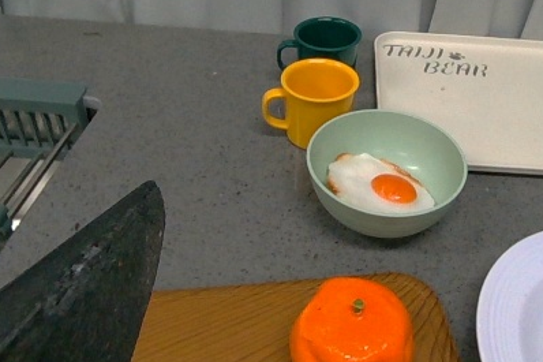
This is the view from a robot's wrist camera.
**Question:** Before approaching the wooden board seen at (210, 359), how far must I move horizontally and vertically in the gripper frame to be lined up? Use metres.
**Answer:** Left: 0.090 metres, then down: 0.249 metres

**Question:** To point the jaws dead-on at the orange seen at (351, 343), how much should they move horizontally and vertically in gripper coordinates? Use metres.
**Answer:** Left: 0.002 metres, then down: 0.203 metres

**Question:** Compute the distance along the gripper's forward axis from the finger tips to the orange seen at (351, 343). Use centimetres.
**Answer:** ~11.8 centimetres

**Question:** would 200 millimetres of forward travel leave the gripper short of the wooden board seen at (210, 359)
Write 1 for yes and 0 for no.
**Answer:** 0

